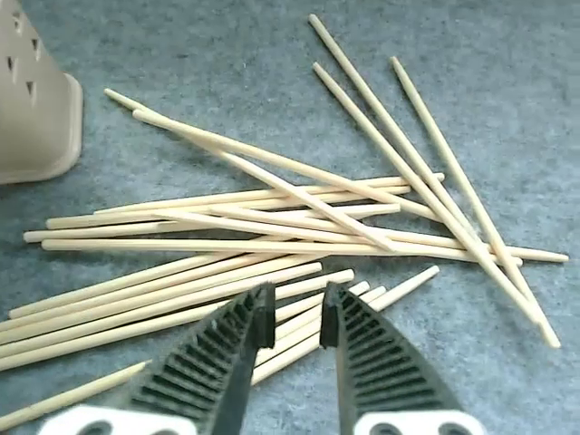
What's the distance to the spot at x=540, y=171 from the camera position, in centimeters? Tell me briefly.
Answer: Measured from the camera, the spot at x=540, y=171 is 23.9cm away.
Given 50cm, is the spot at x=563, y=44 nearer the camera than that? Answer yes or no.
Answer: yes
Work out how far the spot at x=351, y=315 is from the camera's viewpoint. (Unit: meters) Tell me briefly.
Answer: The estimated depth of the spot at x=351, y=315 from the camera is 0.112m.
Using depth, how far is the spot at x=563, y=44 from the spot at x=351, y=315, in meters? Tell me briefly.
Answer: distance from the spot at x=563, y=44 to the spot at x=351, y=315 is roughly 0.277m
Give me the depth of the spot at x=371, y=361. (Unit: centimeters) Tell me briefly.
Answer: From where the picture was taken, the spot at x=371, y=361 is about 9.3cm away.
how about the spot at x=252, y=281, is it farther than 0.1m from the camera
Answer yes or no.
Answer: yes
